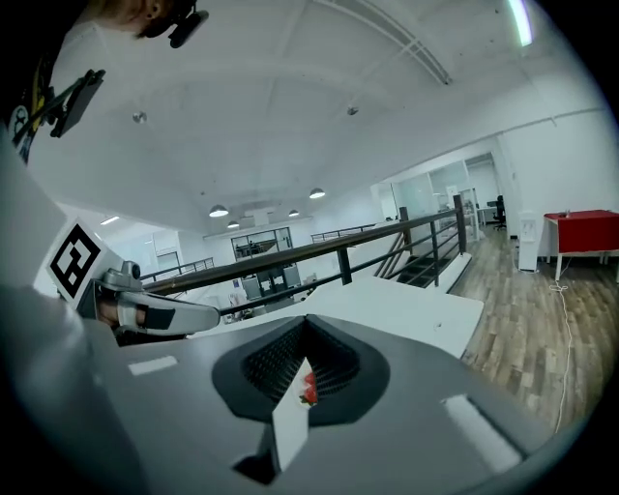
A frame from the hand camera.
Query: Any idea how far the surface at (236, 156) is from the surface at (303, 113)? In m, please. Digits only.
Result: 2.04
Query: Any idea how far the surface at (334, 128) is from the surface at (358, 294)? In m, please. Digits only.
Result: 3.95
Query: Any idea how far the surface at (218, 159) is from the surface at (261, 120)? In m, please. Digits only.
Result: 1.61
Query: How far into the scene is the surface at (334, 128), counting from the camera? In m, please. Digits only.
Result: 3.02
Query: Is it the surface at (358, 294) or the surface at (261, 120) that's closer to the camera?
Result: surface at (358, 294)
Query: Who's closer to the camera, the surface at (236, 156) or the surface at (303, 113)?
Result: surface at (303, 113)
